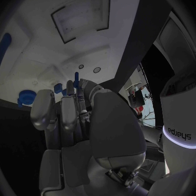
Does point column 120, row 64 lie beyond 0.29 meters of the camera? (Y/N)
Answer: N
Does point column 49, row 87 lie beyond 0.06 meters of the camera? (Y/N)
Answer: Y
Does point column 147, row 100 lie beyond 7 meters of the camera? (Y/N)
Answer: N
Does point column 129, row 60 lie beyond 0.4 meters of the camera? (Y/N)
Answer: N
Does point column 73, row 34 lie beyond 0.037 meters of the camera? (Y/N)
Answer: Y
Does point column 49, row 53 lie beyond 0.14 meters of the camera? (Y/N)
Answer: N
